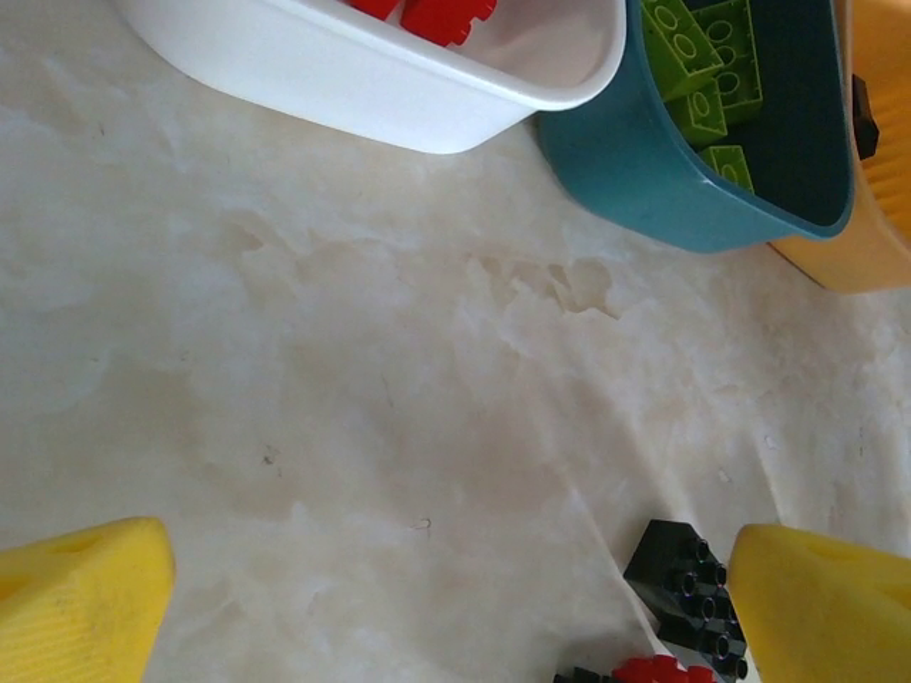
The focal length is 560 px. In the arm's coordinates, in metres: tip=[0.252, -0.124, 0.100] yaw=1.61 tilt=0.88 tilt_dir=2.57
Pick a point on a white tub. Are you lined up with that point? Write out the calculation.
White tub: pixel (315, 60)
Where the gripper would land, going straight down: (280, 518)
Gap right in the image ≈ -0.015 m (measured parallel to the ground, though from here the point appears right of the landing spot)
Gap up in the image ≈ 0.118 m
Image right, in the arm's axes = (cos(yaw), sin(yaw)) = (cos(1.61), sin(1.61)) = (-0.039, 0.999)
Image up, in the arm's axes = (-sin(yaw), cos(yaw)) = (-0.999, -0.039)
Move = gap right * image right + gap up * image up = -0.015 * (-0.039, 0.999) + 0.118 * (-0.999, -0.039) = (-0.117, -0.020) m
Goal = tip + move = (0.252, -0.124) + (-0.117, -0.020) = (0.135, -0.144) m
Length of the move = sqrt((-0.117)^2 + (-0.020)^2) = 0.119 m
Lined up (within 0.02 m)? 0.119 >= 0.02, so no
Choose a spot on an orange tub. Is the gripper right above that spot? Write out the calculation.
Orange tub: pixel (869, 256)
Where the gripper would land, going straight down: (280, 518)
Gap right in the image ≈ 0.313 m
Gap up in the image ≈ 0.137 m
Image right, in the arm's axes = (cos(yaw), sin(yaw)) = (cos(1.61), sin(1.61)) = (-0.039, 0.999)
Image up, in the arm's axes = (-sin(yaw), cos(yaw)) = (-0.999, -0.039)
Move = gap right * image right + gap up * image up = 0.313 * (-0.039, 0.999) + 0.137 * (-0.999, -0.039) = (-0.149, 0.307) m
Goal = tip + move = (0.252, -0.124) + (-0.149, 0.307) = (0.103, 0.183) m
Length of the move = sqrt((-0.149)^2 + 0.307^2) = 0.341 m
Lined up (within 0.02 m)? 0.341 >= 0.02, so no
